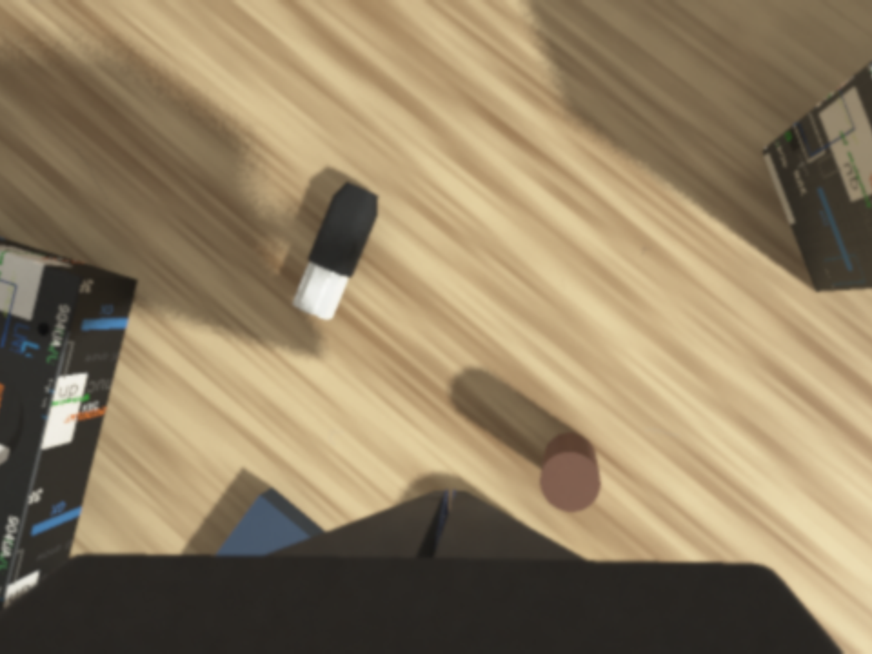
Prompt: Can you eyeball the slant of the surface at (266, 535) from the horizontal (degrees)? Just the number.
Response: 0

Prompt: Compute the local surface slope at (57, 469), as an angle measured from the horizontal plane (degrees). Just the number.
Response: 90

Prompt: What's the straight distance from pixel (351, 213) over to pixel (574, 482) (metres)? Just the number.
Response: 0.105

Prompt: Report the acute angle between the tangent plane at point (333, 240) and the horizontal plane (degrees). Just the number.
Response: 1

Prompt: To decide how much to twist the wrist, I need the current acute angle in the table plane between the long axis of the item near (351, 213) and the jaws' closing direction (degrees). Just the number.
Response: 67

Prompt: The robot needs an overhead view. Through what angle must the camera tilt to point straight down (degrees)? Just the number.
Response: 12

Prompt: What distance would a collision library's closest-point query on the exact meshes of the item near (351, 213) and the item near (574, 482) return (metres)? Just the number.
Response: 0.082

